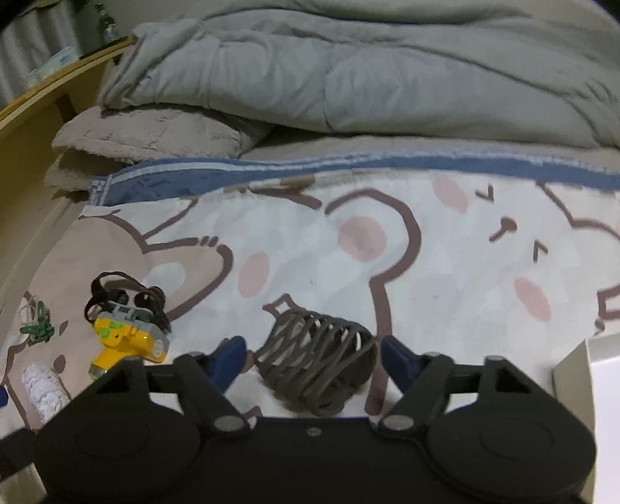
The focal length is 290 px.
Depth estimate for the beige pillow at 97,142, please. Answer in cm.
35.7 centimeters
